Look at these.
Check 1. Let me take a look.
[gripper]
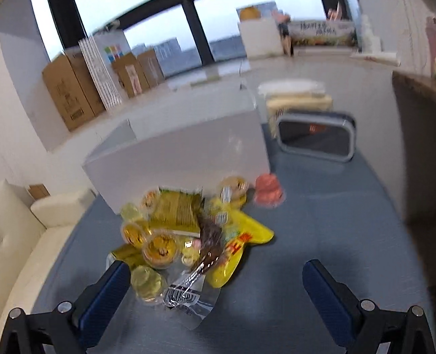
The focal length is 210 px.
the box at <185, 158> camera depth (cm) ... 27.4
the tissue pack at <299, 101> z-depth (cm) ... 34.7
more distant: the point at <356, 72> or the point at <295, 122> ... point at <356, 72>
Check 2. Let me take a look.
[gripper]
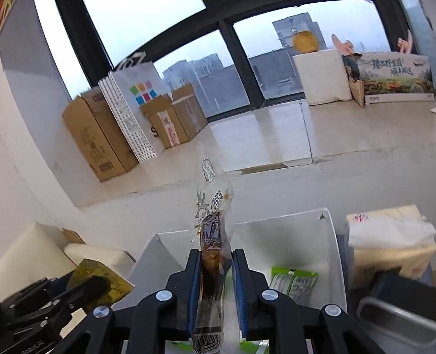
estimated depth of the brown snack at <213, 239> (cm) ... 11.3
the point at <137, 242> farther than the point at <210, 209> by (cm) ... 56.7
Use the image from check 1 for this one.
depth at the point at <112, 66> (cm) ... 78.2
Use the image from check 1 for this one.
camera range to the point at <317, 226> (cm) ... 21.6
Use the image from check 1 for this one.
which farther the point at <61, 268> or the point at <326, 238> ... point at <61, 268>
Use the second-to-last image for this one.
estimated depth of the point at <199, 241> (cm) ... 22.2
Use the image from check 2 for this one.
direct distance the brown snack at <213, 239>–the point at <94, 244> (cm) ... 106.4
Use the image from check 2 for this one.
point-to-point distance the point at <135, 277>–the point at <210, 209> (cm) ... 23.1
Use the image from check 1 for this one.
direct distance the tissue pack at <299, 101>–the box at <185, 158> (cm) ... 23.8
